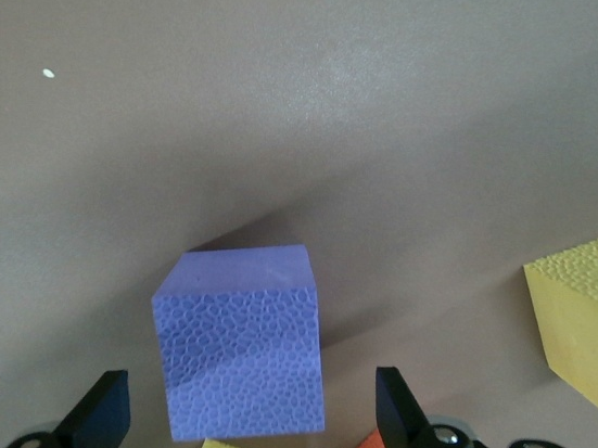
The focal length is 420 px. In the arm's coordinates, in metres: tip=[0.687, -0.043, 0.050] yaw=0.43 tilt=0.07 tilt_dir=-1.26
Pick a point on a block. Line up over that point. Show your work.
Block: at (236, 312)
Spot straight below the gripper: (252, 375)
Gap right in the image: about -0.005 m
Gap up in the image: about 0.028 m
Image right, in the arm's axes = (cos(yaw), sin(yaw)) = (cos(0.43), sin(0.43)) = (0.909, 0.417)
Image up, in the arm's axes = (-sin(yaw), cos(yaw)) = (-0.417, 0.909)
Move = gap right * image right + gap up * image up = -0.005 * (0.909, 0.417) + 0.028 * (-0.417, 0.909) = (-0.016, 0.023) m
Target = tip + move = (0.687, -0.043) + (-0.016, 0.023) = (0.671, -0.020) m
Length of the move = sqrt((-0.016)^2 + 0.023^2) = 0.028 m
Lined up before moving (within 0.02 m)? 0.028 >= 0.02, so no
